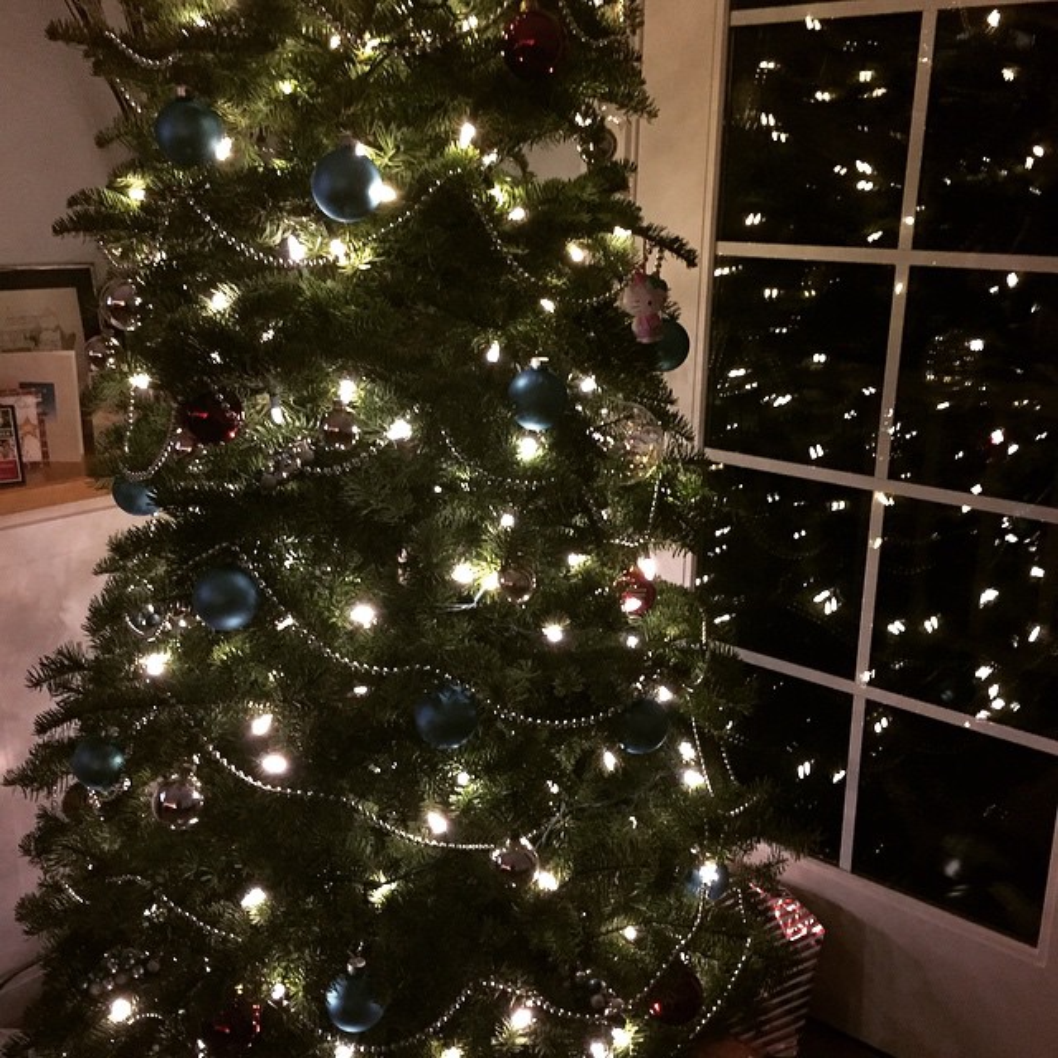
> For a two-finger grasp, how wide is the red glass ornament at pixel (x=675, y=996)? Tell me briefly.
The red glass ornament at pixel (x=675, y=996) measures 0.2 ft across.
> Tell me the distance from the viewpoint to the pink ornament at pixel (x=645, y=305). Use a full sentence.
As far as I can tell, the pink ornament at pixel (x=645, y=305) is 5.6 ft from the camera.
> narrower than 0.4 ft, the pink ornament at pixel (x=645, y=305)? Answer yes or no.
yes
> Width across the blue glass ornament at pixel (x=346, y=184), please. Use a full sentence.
The real width of the blue glass ornament at pixel (x=346, y=184) is roughly 0.2 ft.
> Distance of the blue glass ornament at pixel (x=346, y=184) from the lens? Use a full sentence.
The blue glass ornament at pixel (x=346, y=184) has a depth from the camera of 5.1 ft.
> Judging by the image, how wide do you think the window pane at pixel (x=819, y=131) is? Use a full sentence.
In reality, the window pane at pixel (x=819, y=131) is 0.8 ft wide.
